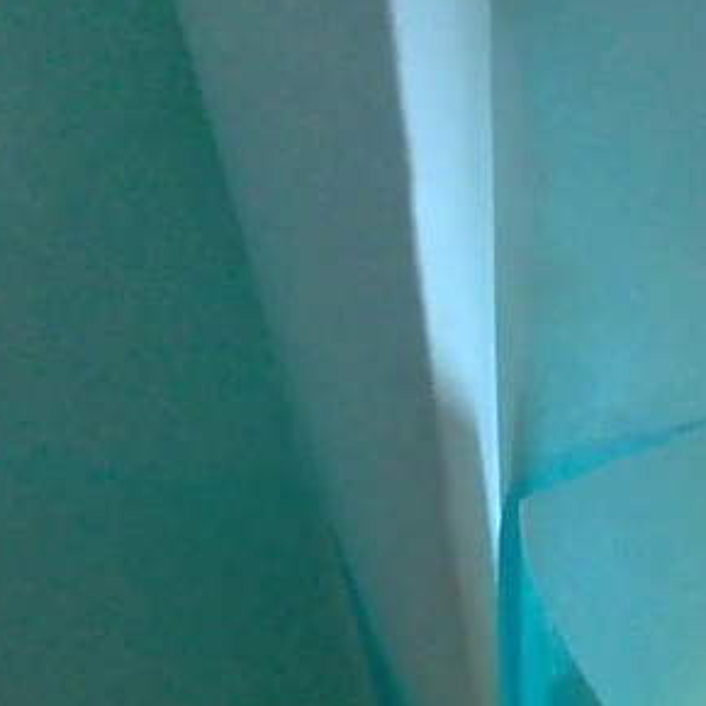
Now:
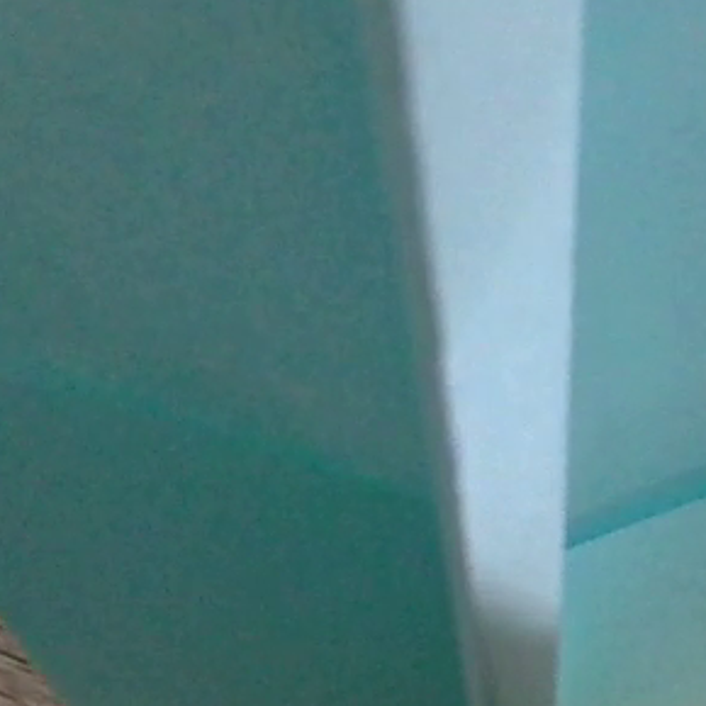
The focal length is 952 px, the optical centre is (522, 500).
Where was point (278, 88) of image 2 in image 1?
out of view
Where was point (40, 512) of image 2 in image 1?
moved
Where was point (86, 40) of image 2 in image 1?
out of view
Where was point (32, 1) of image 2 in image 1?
out of view
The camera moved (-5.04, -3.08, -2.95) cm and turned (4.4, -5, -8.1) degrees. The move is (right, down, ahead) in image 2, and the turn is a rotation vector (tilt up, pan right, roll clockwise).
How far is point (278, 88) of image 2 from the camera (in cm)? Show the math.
Same point in image 1: out of view, so can't triangulate
Depth ≈ 6.4 cm
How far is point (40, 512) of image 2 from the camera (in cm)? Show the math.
Same point in image 1: it moved, so can't triangulate
Depth ≈ 6.8 cm
